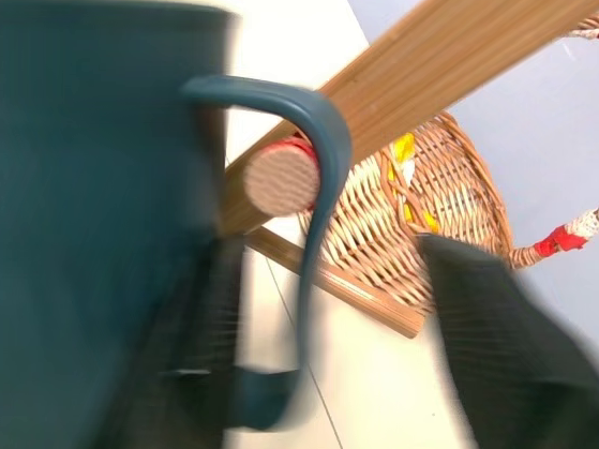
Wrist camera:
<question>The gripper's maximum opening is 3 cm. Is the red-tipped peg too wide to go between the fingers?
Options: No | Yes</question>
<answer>No</answer>
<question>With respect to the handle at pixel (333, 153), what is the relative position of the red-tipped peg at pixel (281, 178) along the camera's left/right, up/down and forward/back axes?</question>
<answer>1.0 cm to the left / 0.4 cm down / 0.6 cm forward</answer>
